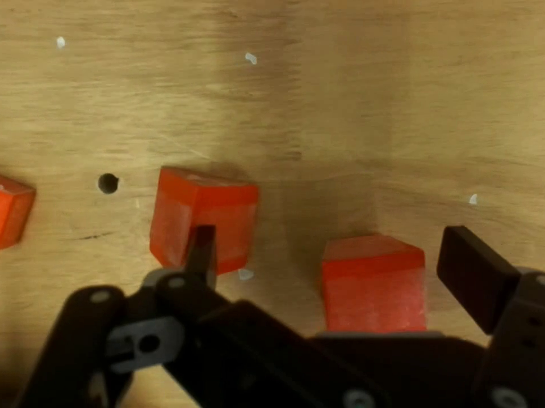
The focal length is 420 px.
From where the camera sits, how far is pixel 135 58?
0.181m

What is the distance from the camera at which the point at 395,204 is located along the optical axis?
0.637ft

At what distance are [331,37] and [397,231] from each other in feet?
0.303

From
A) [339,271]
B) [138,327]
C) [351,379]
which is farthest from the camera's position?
[339,271]

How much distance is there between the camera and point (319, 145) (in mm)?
189

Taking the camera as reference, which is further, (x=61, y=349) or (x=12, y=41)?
(x=12, y=41)

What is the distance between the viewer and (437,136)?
7.47 inches

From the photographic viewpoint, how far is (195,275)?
0.397 ft

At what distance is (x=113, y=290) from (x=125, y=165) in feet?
0.311

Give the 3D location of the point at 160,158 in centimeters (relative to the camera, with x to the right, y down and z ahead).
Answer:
(-5.1, -2.1, 18.8)

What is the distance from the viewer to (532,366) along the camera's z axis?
0.078m

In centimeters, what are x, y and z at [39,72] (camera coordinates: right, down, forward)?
(-10.3, -5.8, 18.1)

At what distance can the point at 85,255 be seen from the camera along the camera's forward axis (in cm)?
19.4

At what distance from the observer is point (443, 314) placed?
0.203 metres

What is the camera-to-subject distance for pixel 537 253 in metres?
0.199

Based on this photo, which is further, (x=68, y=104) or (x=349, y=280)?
(x=68, y=104)

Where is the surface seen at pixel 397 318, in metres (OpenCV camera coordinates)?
(0.049, 0.045, 0.164)

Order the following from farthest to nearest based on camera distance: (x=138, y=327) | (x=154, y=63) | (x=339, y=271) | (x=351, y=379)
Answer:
(x=154, y=63) > (x=339, y=271) > (x=138, y=327) > (x=351, y=379)

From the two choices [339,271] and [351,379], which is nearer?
[351,379]

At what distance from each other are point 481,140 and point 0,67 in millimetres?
216

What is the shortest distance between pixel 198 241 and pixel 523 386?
97mm

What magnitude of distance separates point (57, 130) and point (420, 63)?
0.537ft
